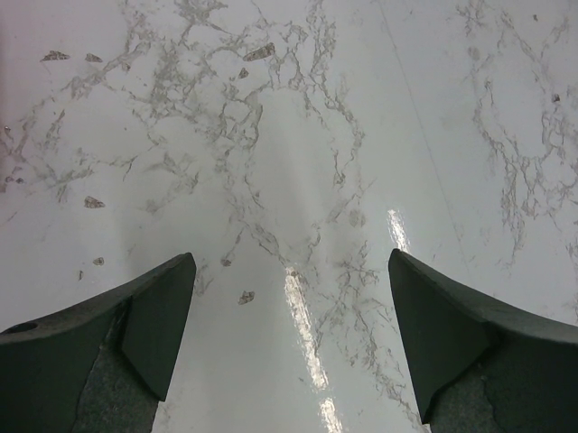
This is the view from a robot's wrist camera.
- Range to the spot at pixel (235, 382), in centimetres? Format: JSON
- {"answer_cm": 20.7}
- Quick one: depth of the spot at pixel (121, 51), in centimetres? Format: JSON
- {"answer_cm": 21.9}
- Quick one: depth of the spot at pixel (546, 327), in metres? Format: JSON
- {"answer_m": 0.073}
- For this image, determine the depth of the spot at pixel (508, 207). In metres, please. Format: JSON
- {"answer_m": 0.291}
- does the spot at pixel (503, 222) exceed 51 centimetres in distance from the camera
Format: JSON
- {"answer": false}
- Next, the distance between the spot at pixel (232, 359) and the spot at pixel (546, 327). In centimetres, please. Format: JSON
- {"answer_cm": 17.3}
